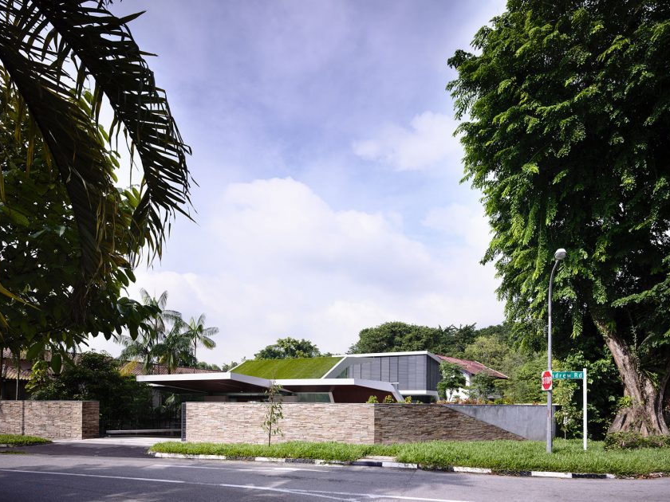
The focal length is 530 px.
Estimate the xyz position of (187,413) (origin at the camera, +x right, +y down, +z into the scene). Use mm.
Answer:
(-6608, 7326, 24025)

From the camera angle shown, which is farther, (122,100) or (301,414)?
(301,414)

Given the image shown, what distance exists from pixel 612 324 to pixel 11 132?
21.9 m

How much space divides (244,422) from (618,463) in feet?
46.3

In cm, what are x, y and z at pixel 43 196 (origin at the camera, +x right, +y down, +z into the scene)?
(-322, -60, 592)

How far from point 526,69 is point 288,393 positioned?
20.9m

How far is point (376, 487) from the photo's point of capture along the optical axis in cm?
1123

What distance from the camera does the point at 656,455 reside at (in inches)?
615

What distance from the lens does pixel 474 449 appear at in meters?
16.2

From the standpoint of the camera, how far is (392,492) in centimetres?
1059

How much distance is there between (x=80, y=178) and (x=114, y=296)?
7.87ft

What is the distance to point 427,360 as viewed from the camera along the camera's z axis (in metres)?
41.7

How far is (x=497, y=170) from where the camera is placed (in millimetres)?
24255

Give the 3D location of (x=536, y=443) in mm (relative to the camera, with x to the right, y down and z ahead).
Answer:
(7308, 6991, 19395)

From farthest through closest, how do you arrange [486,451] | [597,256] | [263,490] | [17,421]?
[17,421]
[597,256]
[486,451]
[263,490]

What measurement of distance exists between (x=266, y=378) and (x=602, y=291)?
57.8ft

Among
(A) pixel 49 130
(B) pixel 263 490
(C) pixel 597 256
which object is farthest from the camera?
(C) pixel 597 256

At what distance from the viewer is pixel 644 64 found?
18.4 metres

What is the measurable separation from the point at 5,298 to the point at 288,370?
91.7ft

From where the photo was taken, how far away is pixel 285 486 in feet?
36.6

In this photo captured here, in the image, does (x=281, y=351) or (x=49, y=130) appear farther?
(x=281, y=351)

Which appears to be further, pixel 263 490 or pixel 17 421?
pixel 17 421

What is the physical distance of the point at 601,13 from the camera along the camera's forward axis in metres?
20.6
